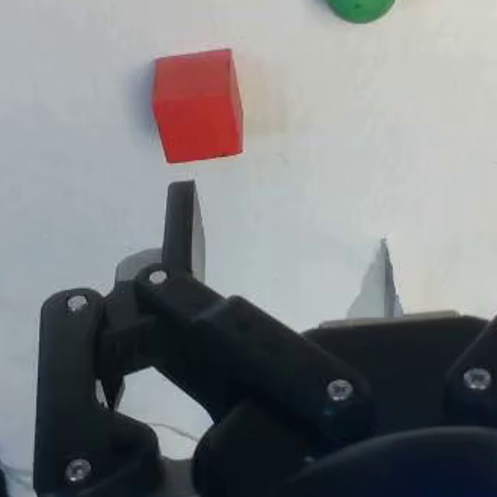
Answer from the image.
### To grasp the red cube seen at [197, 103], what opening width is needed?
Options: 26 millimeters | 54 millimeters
54 millimeters

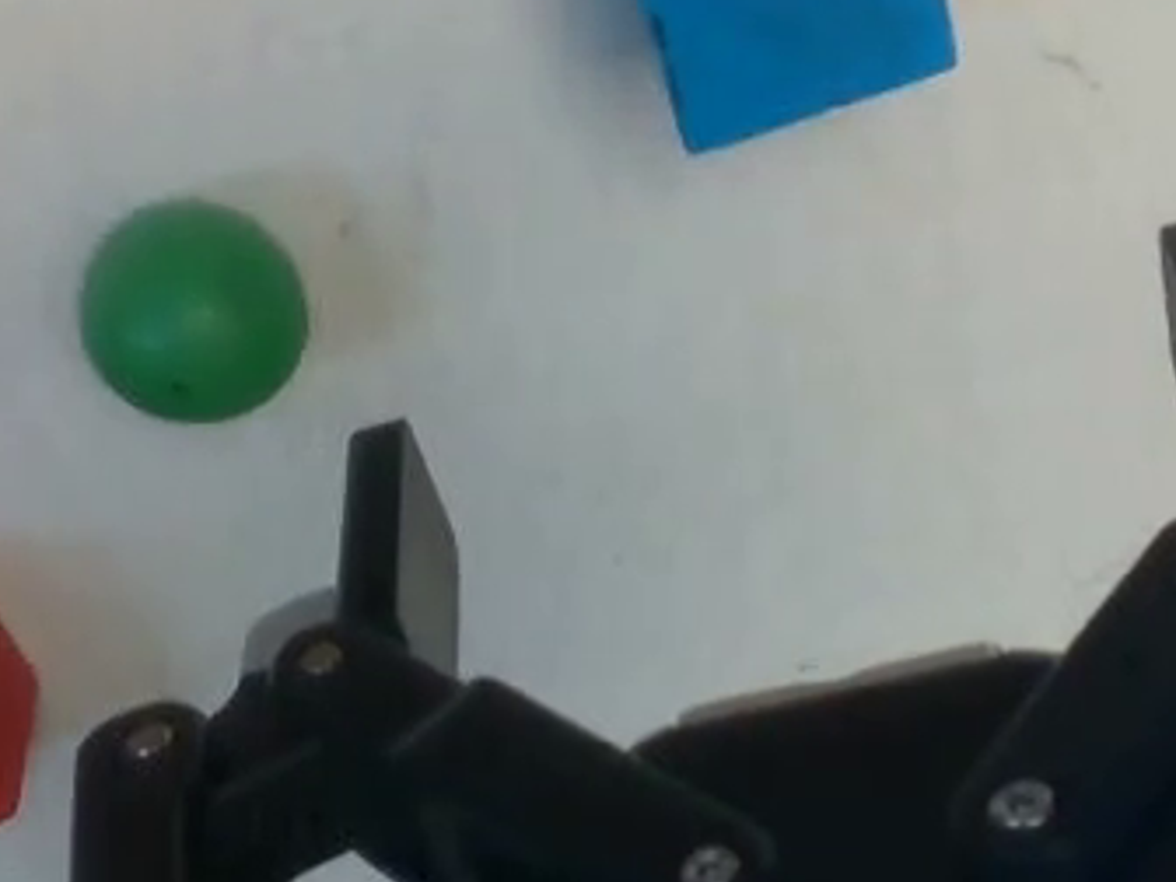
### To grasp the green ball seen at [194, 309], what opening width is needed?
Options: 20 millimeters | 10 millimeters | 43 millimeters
43 millimeters

